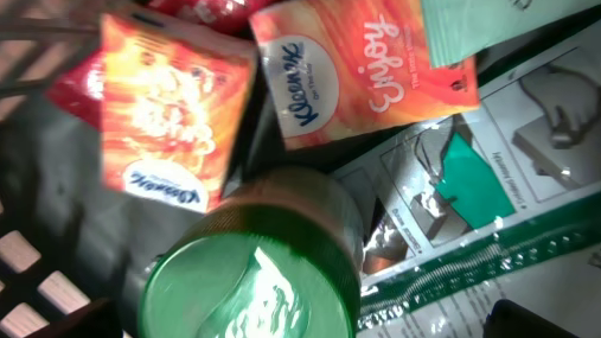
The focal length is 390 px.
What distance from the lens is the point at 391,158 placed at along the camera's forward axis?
166mm

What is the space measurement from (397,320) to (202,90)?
13.9 centimetres

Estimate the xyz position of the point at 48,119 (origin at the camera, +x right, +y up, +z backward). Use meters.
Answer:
(-0.116, 0.023, -0.177)

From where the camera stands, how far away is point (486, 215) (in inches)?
6.35

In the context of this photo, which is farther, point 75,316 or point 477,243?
point 477,243

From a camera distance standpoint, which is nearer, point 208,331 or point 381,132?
point 208,331

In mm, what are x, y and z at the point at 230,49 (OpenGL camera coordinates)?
(-25, 42, -138)

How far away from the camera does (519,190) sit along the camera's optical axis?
155 millimetres

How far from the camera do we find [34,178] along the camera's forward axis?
19.3 cm

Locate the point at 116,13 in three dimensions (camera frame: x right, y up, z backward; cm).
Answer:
(-6.2, 5.2, -13.0)

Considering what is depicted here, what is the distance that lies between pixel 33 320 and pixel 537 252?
23.1cm

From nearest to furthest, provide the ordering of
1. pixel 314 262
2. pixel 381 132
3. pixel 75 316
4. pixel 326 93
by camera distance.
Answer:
pixel 75 316
pixel 314 262
pixel 326 93
pixel 381 132

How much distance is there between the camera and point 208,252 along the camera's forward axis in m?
0.106

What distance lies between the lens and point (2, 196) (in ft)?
0.609

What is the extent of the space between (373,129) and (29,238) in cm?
18.0

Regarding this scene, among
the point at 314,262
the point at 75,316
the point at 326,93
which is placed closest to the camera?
the point at 75,316

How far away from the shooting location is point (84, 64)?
158 mm

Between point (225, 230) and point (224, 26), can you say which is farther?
point (224, 26)

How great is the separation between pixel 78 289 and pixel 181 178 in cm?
10.4

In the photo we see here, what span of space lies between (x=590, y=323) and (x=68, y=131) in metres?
0.245

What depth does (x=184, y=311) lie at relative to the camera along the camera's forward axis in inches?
4.41

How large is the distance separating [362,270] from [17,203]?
176 mm

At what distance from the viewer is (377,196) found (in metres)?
0.171
